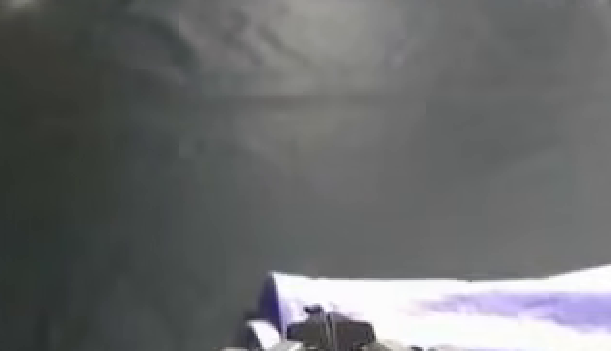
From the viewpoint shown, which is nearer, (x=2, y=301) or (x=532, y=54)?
(x=2, y=301)

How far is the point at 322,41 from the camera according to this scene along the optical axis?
51.6 centimetres

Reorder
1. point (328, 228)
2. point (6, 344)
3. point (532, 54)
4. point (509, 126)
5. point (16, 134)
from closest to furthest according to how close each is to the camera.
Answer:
point (6, 344) < point (328, 228) < point (16, 134) < point (509, 126) < point (532, 54)

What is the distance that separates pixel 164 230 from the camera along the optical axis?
0.346 meters

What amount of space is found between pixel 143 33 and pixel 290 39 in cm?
11.7

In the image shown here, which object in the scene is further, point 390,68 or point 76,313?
point 390,68

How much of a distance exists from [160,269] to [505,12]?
419mm

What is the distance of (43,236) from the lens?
0.335m

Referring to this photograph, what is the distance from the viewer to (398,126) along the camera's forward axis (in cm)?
43.7

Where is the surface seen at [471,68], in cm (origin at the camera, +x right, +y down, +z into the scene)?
(13.2, -8.5, 50.5)

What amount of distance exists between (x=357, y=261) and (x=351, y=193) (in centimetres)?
5.3

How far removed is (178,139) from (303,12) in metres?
0.204

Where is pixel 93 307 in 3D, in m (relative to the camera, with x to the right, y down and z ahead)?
(-0.102, 0.064, 0.303)

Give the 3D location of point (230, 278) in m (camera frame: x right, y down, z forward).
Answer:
(-0.039, 0.053, 0.324)

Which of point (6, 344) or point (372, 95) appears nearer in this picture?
point (6, 344)

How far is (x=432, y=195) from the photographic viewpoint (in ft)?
1.267

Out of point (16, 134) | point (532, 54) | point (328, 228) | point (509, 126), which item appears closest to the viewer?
point (328, 228)

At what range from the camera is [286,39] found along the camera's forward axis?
513 mm

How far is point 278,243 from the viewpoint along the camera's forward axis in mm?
346

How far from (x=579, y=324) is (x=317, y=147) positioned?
194 millimetres

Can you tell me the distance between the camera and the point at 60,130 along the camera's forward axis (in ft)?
1.318

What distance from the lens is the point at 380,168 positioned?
0.401 meters

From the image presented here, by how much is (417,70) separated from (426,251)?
0.191m
